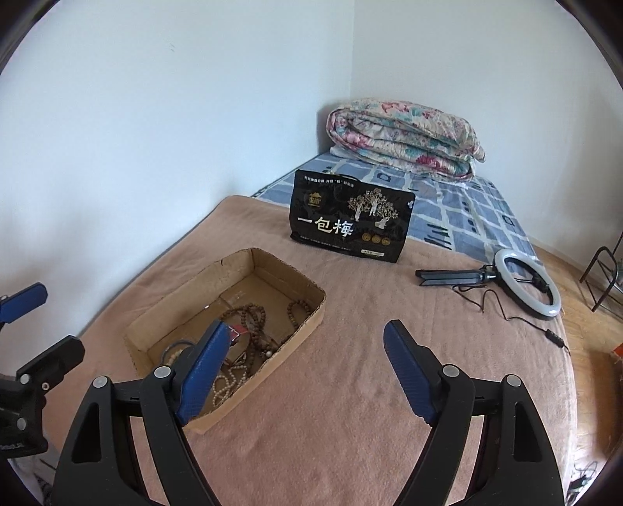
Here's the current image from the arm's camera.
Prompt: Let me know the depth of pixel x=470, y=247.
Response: 21.6 inches

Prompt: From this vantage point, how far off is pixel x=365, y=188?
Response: 16.3 inches

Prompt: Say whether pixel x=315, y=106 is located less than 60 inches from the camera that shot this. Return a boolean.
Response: true

